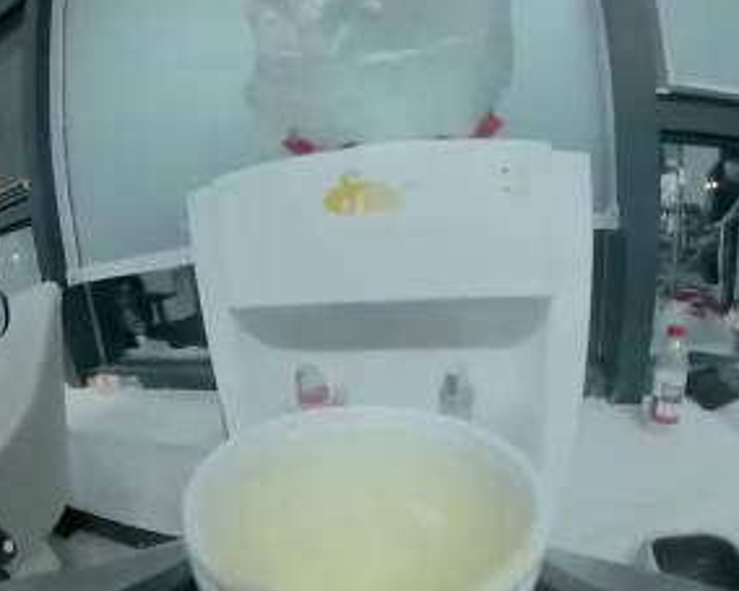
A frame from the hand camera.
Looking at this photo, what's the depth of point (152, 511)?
33.7 inches
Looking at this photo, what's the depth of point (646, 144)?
28.2 inches
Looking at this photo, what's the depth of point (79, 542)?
35.9 inches
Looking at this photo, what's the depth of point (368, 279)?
10.7 inches
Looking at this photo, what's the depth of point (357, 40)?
11.2 inches
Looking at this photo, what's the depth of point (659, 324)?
34.6 inches
